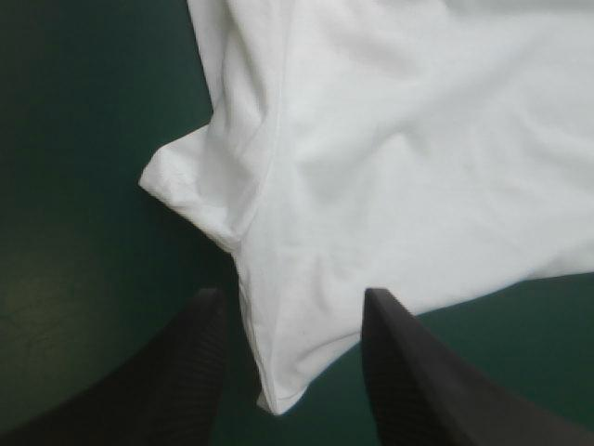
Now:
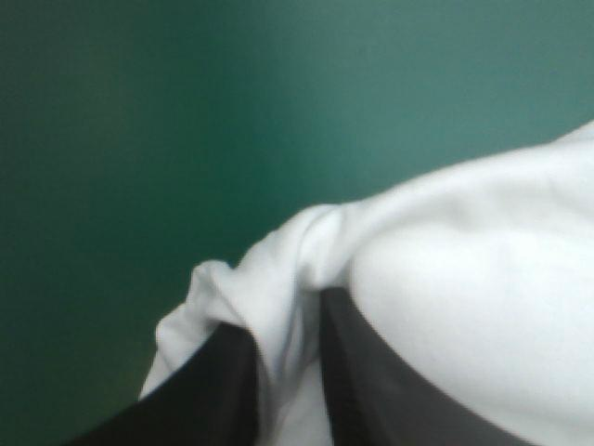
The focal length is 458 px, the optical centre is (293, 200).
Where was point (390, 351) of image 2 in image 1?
on the gripper
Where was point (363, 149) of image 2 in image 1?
out of view
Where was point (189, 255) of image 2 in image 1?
out of view
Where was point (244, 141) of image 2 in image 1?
out of view
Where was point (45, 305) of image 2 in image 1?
out of view
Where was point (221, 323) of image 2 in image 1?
on the gripper
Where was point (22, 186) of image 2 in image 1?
out of view
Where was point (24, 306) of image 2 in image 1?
out of view
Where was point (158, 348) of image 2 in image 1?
out of view
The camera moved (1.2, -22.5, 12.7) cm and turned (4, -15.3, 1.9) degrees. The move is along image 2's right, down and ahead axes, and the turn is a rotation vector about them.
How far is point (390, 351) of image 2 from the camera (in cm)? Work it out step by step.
Same point in image 1: it moves with the camera, so can't triangulate
Depth by eye ~ 8.6 cm
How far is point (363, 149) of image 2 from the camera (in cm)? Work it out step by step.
Same point in image 1: out of view, so can't triangulate
Depth by eye ~ 13.8 cm
